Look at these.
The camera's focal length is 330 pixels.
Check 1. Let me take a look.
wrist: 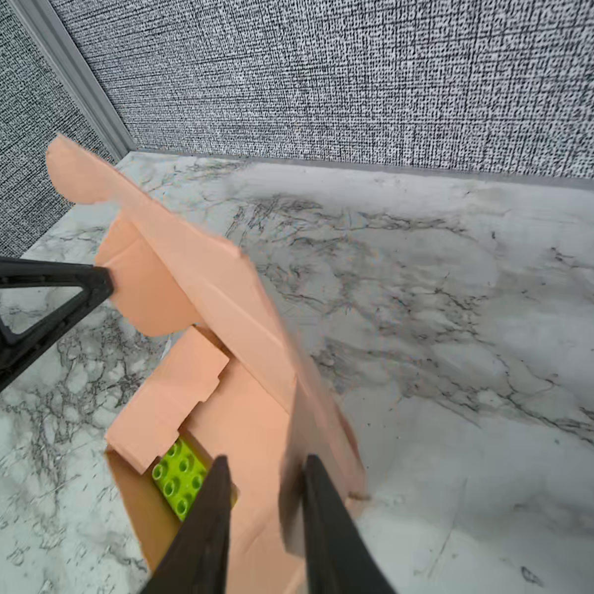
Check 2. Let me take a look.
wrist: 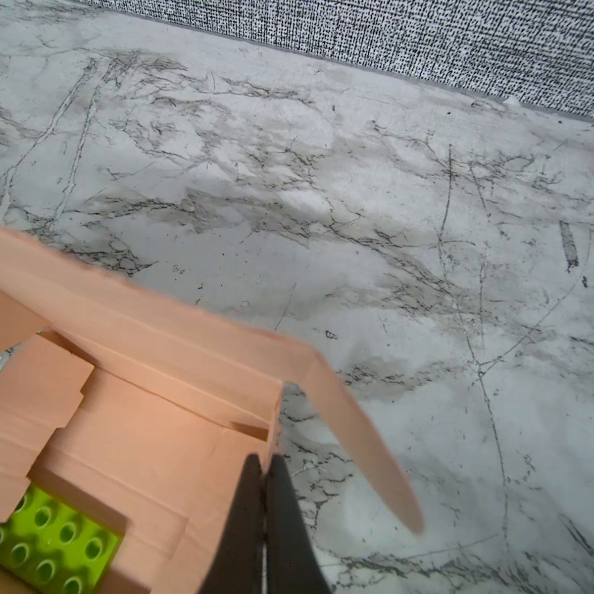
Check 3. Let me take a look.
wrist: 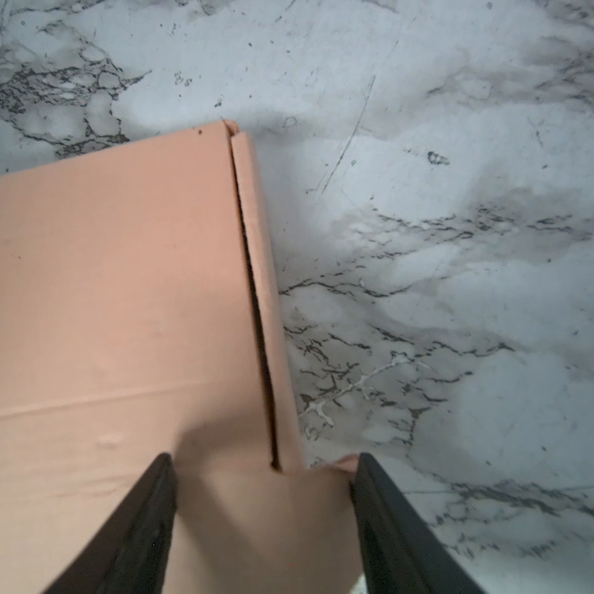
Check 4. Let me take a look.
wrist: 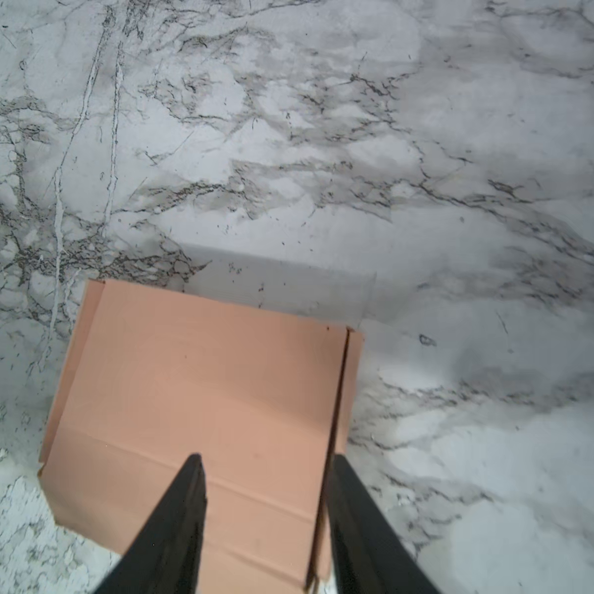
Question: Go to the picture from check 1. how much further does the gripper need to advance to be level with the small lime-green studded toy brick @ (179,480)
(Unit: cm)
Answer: Roughly 7.1cm.

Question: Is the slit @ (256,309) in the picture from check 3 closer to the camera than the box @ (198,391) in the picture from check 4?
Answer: Yes.

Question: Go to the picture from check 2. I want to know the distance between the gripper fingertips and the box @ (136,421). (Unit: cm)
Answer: Roughly 13.7cm.

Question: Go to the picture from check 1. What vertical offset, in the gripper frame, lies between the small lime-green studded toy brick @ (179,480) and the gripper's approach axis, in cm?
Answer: Down by 10.5cm.

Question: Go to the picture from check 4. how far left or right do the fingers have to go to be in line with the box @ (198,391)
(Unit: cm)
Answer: Left by 3.2cm.

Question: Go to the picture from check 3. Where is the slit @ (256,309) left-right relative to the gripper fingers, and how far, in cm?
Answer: Left by 0.2cm.

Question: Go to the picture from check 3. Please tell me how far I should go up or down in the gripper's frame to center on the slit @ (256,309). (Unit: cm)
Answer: Up by 3.5cm.

